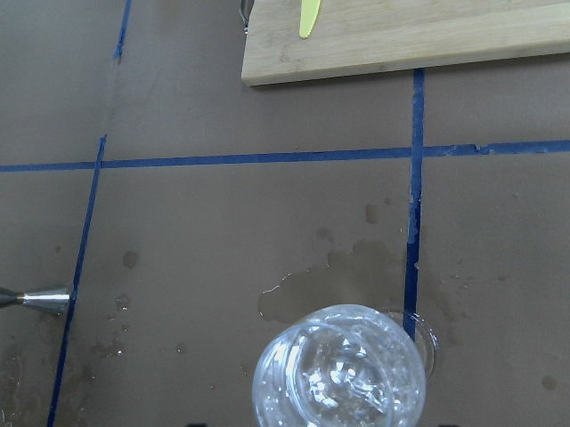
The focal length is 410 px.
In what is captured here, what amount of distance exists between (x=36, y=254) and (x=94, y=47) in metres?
0.303

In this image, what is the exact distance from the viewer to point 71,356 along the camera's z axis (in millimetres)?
489

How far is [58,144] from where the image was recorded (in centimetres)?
57.8

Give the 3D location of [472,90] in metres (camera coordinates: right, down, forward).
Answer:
(0.167, -0.109, 0.368)

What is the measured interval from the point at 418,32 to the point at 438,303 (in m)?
0.247

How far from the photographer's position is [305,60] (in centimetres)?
42.5

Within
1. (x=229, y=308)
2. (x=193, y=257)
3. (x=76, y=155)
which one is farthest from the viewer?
(x=76, y=155)

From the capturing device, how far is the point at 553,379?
0.993ft

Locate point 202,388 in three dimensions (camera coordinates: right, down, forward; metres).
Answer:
(-0.084, 0.177, 0.412)

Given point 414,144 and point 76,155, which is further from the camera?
point 76,155

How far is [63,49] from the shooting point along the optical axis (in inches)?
24.33

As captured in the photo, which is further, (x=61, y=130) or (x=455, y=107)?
(x=61, y=130)

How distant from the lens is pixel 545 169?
0.333m

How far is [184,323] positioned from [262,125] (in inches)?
8.97

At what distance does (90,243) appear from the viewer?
515mm

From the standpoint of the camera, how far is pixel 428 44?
37.7 cm

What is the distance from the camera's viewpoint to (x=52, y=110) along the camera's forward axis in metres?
0.599

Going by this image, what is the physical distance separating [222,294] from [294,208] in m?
0.116

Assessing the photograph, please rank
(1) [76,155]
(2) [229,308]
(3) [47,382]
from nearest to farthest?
(2) [229,308] → (3) [47,382] → (1) [76,155]

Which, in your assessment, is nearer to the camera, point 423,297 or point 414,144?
point 423,297

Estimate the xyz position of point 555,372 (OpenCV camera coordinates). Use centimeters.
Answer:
(19.9, 11.9, 30.3)

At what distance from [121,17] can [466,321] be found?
22.87 inches

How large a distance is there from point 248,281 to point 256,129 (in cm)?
16.5
